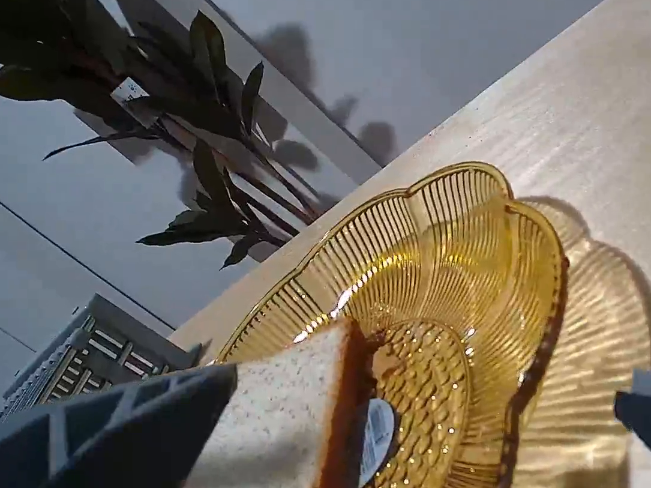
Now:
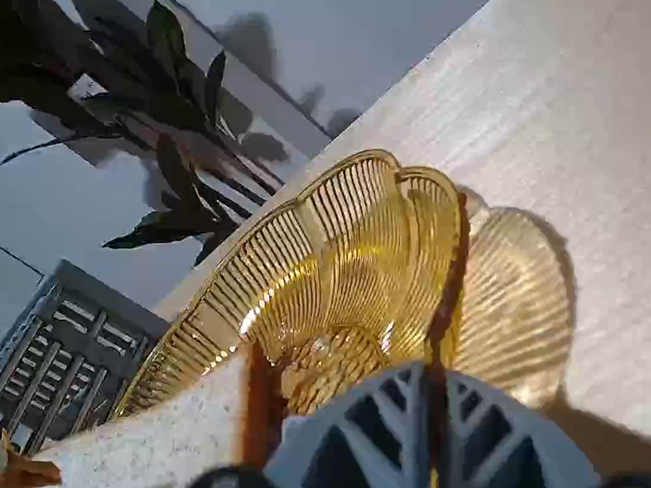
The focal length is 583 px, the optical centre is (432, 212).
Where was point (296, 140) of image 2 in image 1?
[328, 149]
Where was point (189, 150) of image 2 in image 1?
[224, 154]
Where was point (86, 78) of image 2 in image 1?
[129, 82]
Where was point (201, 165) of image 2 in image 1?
[235, 169]
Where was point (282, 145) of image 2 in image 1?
[313, 153]
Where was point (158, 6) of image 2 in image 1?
[200, 16]
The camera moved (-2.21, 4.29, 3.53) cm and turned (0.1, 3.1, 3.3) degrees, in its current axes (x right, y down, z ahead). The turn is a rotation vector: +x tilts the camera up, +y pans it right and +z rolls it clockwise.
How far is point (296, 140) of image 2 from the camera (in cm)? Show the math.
Match in image 1: (328, 149)
Lens distortion: small
With the camera's turn undone = (328, 149) rotated by (-0.1, -3.1, -3.3) degrees = (292, 156)
Parallax in y = 156 - 140 = 16 px
Pixels from centre = 156 - 212 = -56 px
Depth = (focal length * move down - pixels from centre * move ahead) / parallax = (583 * 4.29 - (-56) * 3.53) / 16 = (2501.07 - (-197.68)) / 16 = 2698.75 / 16 = 168.7 cm
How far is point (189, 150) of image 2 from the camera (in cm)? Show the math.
Match in image 1: (224, 154)
Lens distortion: small
With the camera's turn undone = (224, 154) rotated by (-0.1, -3.1, -3.3) degrees = (185, 167)
Parallax in y = 167 - 150 = 17 px
Pixels from centre = 167 - 212 = -45 px
Depth = (focal length * move down - pixels from centre * move ahead) / parallax = (583 * 4.29 - (-45) * 3.53) / 17 = (2501.07 - (-158.85)) / 17 = 2659.92 / 17 = 156.5 cm
